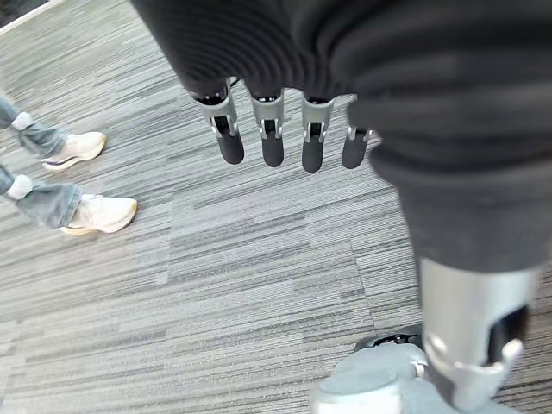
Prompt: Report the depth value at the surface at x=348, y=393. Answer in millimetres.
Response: 207 millimetres

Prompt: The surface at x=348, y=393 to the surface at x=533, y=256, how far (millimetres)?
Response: 193 millimetres

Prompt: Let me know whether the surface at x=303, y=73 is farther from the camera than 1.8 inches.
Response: yep

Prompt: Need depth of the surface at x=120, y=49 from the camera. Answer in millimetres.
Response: 1081 millimetres

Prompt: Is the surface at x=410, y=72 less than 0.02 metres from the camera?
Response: nope

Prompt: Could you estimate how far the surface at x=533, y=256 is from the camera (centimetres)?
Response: 5.9 centimetres

